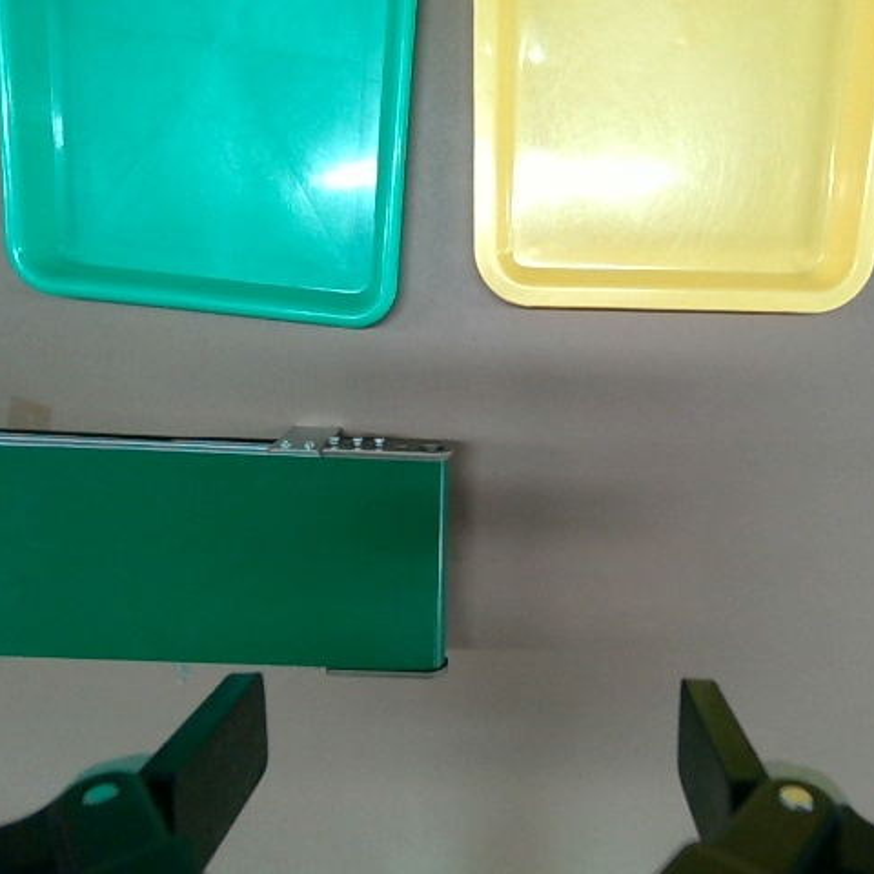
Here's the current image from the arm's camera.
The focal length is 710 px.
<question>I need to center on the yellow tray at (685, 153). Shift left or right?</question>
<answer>right</answer>
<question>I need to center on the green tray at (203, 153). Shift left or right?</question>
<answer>left</answer>
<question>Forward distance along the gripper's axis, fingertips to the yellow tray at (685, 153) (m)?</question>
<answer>roughly 0.329 m</answer>
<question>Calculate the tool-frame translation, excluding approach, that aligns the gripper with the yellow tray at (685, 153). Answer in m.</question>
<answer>0.120 m right / 0.214 m up</answer>
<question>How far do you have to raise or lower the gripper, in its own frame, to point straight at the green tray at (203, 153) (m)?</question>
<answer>0.213 m up</answer>
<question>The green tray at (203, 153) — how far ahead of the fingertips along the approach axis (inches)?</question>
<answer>roughly 12.9 in</answer>
